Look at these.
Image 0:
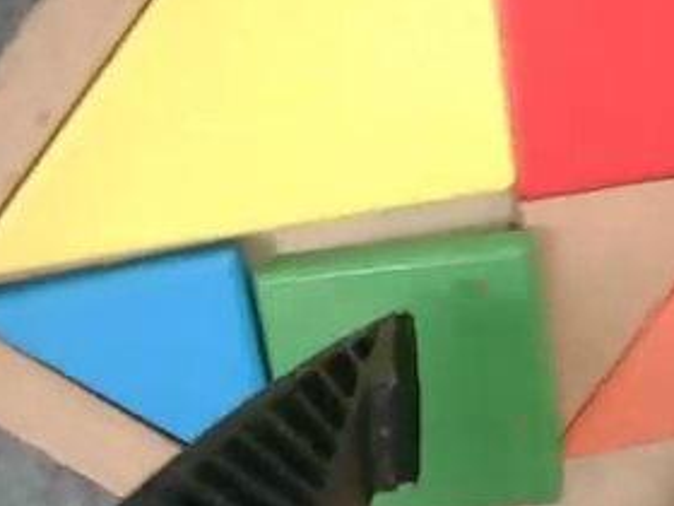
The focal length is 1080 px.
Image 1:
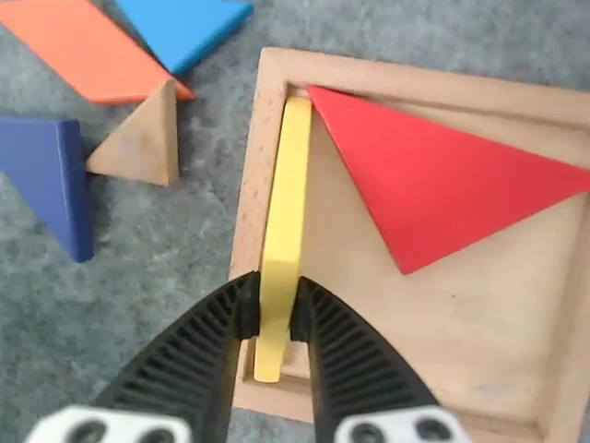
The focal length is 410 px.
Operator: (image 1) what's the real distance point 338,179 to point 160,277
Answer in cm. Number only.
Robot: 7.4
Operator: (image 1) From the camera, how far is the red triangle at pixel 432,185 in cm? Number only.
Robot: 13.2
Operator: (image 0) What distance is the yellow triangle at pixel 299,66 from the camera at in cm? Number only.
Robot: 13.7
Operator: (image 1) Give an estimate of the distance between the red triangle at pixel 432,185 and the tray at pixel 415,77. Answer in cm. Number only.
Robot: 3.4
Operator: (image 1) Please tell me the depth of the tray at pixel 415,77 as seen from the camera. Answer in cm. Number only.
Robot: 13.1
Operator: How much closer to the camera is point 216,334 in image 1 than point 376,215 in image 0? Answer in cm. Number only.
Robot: 4.6
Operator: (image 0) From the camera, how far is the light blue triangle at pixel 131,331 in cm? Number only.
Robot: 14.6
